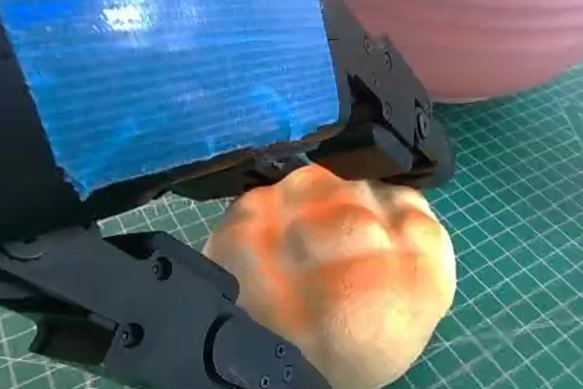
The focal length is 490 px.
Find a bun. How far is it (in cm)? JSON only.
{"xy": [335, 270], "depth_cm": 12.5}
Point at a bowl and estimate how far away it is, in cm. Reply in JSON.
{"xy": [492, 26], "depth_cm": 18.2}
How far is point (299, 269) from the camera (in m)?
0.128
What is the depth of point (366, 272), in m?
0.125
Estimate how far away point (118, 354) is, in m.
0.073
